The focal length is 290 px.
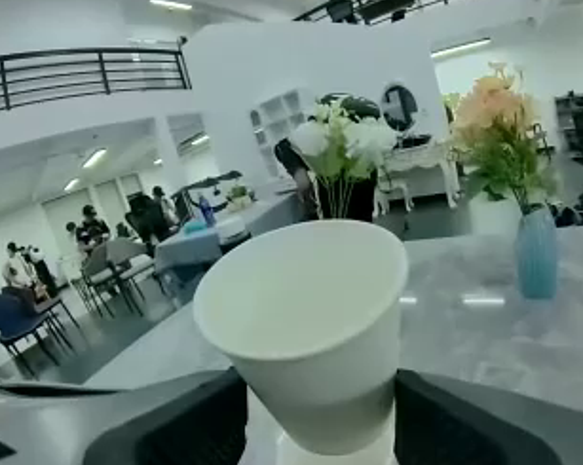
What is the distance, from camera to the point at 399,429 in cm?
8.0

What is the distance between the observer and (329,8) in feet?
14.64

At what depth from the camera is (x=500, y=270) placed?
1.294 feet

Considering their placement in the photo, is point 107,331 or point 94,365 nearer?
point 94,365

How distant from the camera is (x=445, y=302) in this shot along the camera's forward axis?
0.38 meters

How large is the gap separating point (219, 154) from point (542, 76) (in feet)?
18.71

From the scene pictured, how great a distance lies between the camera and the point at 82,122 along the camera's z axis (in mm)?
3449

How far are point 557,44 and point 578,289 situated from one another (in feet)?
19.05

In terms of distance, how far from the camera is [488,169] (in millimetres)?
304

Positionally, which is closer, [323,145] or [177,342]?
[323,145]

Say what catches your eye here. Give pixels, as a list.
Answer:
- cup (312,316)

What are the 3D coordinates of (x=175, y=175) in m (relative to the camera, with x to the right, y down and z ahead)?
(-1.904, -0.928, 4.530)

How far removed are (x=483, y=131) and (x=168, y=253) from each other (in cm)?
170.0

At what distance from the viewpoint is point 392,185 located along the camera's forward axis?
10.878ft

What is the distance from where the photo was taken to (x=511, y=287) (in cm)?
34.4

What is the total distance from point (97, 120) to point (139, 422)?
15.747 ft

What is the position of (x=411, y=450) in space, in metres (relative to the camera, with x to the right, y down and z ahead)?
(0.036, 0.070, 0.073)

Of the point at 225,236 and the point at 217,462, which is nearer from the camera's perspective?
the point at 217,462
